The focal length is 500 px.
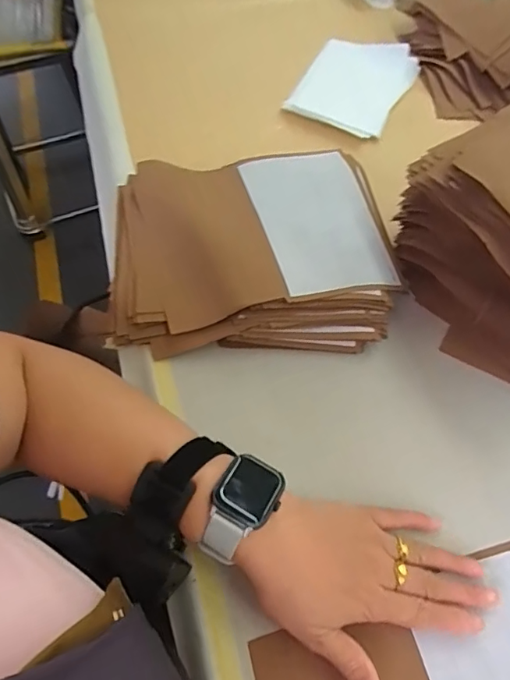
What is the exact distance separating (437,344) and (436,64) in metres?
0.421

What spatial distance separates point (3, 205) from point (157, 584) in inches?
54.47

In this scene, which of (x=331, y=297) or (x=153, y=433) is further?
(x=331, y=297)

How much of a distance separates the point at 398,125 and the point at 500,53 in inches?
6.45

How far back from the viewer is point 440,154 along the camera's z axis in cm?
41.2

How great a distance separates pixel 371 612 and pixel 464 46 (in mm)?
683

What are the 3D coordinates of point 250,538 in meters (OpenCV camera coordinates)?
(-0.002, 0.126, 0.311)

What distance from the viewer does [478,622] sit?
1.062 feet

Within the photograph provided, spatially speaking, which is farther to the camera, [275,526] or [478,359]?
[478,359]

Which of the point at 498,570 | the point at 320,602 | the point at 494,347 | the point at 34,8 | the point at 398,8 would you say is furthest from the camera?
the point at 34,8

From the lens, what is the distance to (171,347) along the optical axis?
440 millimetres

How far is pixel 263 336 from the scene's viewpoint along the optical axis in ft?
1.434

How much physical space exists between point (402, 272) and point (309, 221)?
0.107 meters

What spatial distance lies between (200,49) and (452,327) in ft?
2.138

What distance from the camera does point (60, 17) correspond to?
3.985 ft

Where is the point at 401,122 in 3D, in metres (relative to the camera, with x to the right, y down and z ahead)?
(0.183, -0.267, 0.619)

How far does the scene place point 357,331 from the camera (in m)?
0.439

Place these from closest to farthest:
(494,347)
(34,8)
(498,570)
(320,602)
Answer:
(320,602)
(498,570)
(494,347)
(34,8)

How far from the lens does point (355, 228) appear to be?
0.473m

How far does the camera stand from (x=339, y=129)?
0.603 metres

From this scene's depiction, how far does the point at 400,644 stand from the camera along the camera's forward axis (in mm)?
320

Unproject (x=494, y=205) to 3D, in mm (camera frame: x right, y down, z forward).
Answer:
(177, -98, 362)

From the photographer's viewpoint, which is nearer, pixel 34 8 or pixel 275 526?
pixel 275 526
